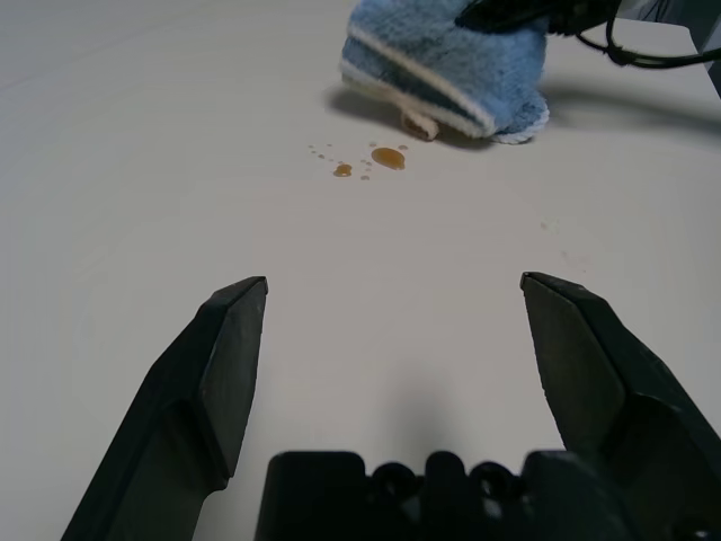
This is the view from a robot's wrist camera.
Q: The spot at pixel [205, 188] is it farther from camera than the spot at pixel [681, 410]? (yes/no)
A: yes
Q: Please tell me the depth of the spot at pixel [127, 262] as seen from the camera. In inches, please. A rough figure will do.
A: ~9 inches
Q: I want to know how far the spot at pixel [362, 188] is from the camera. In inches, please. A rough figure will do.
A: ~12 inches
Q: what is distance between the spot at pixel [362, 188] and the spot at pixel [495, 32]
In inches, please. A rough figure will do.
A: ~6 inches
